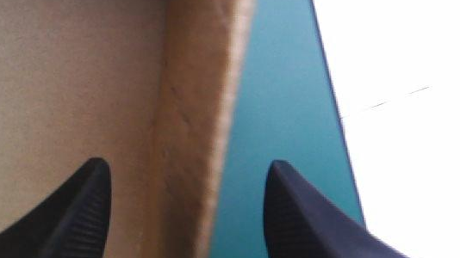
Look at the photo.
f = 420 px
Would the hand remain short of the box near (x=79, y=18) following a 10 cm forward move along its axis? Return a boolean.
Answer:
false
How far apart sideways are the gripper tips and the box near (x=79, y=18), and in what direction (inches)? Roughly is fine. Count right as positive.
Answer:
-2
